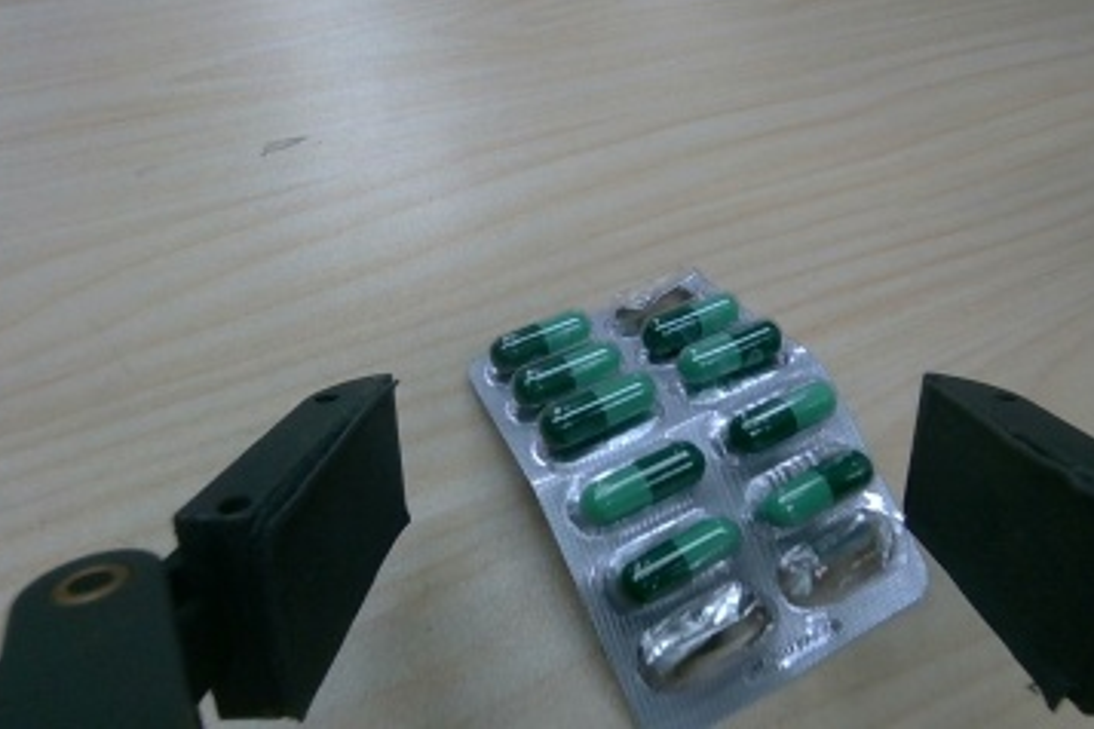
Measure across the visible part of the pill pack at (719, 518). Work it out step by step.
Physical size ≈ 8.2 cm
Endpoints: (613, 299), (797, 676)
Size in pixels = √((797 - 613)² + (676 - 299)²) = 420 px
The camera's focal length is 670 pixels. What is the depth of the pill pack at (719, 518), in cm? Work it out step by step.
Depth = focal length · physical size / size in pixels = 670 · 8.2 / 420 = 13.1 cm
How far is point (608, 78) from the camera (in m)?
0.194
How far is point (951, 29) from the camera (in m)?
0.222
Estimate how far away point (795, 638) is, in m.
0.111
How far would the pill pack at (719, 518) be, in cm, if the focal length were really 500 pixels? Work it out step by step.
Depth = focal length · physical size / size in pixels = 500 · 8.2 / 420 = 9.8 cm
